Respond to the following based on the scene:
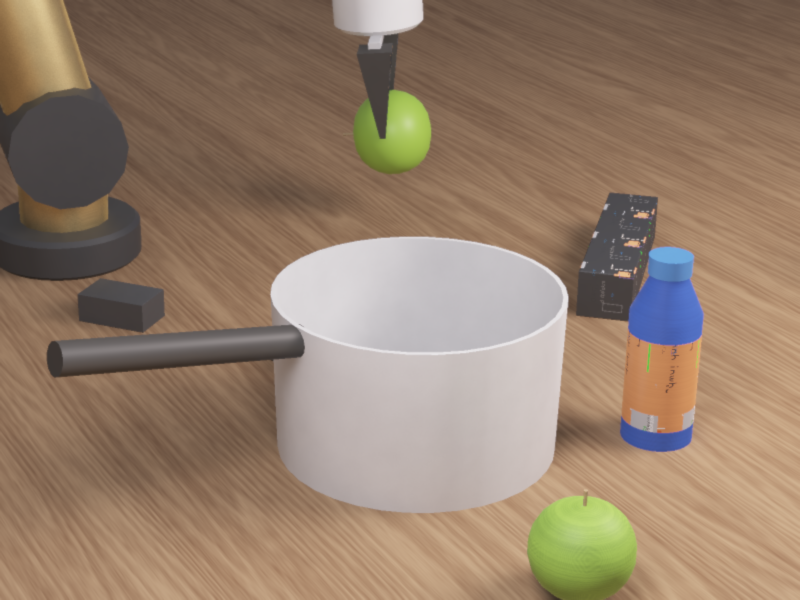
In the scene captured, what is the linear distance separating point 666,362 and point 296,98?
0.890m

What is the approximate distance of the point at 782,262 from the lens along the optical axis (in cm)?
149.1

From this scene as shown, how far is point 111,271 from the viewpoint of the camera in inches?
56.83

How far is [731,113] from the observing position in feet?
6.239

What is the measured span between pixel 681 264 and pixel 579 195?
1.733ft

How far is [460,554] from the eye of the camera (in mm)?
1040

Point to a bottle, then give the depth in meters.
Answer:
[662, 355], 1.136 meters

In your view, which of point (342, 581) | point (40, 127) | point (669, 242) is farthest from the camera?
point (669, 242)

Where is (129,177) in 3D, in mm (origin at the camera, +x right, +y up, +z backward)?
(-270, 122, -1671)

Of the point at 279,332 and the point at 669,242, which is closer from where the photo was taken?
the point at 279,332

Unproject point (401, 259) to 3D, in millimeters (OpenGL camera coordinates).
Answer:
(1, 30, -1222)

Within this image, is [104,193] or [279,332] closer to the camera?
[279,332]

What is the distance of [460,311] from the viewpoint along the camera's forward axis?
1.232 m

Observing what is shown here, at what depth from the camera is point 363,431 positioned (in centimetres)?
106.7

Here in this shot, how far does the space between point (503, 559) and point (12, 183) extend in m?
0.808

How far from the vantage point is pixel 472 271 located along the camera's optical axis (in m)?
1.217

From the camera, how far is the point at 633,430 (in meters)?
1.168

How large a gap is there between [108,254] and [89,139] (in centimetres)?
10.3

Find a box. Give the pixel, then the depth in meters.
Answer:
[617,257], 1.388 meters
